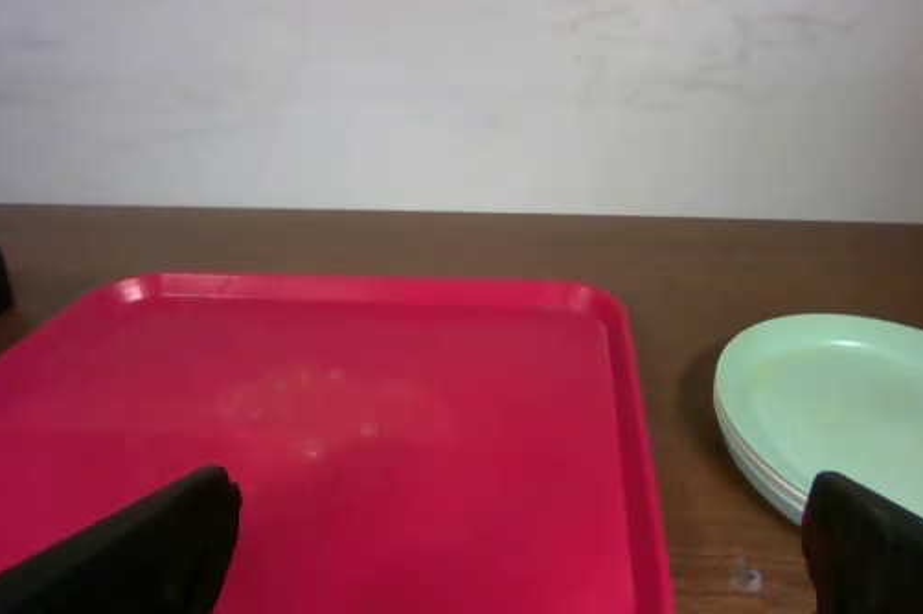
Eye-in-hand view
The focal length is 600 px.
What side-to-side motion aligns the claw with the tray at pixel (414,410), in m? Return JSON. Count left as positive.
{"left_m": 0.063}
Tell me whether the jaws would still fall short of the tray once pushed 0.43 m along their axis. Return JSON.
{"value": false}
